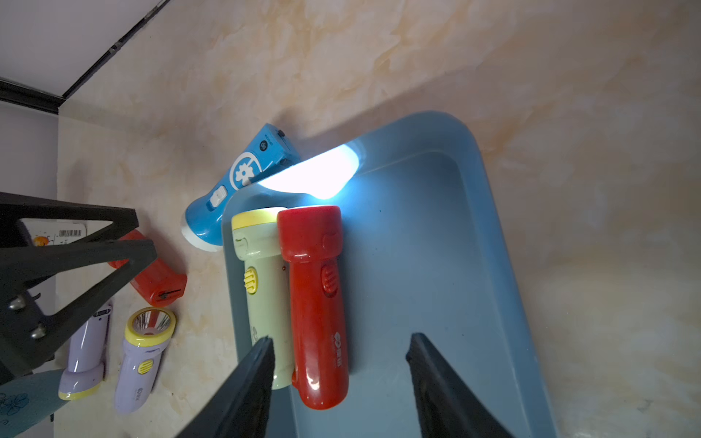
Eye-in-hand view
Input: The red flashlight at pixel (310, 229): how wide in inches?
Output: 1.4in
